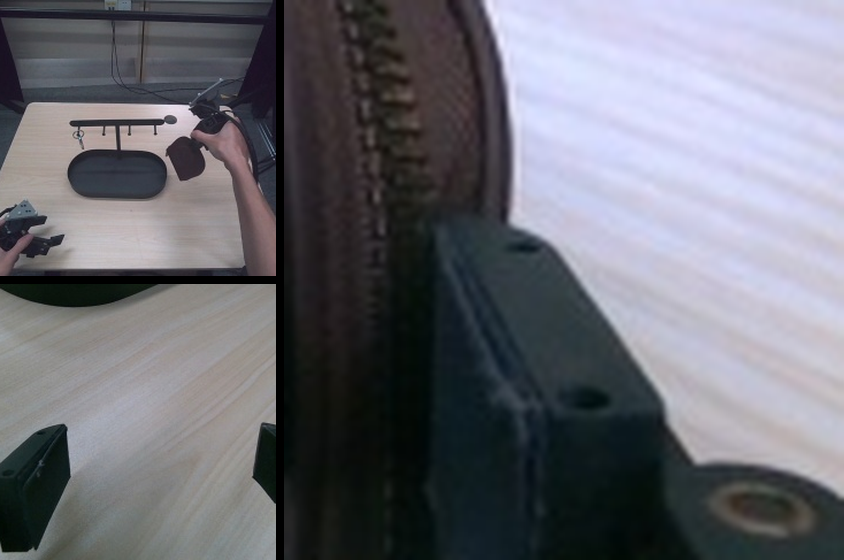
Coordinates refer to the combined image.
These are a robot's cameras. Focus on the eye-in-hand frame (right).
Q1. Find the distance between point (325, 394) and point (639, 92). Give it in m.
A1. It's about 0.180 metres.

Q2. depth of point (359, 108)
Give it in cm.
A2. It's 10.3 centimetres away.

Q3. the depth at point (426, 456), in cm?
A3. 10.6 centimetres or so.

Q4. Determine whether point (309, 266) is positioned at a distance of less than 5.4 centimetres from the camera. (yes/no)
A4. No

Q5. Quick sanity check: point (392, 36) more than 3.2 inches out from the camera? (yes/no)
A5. Yes

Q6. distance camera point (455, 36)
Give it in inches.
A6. Maybe 4.4 inches.

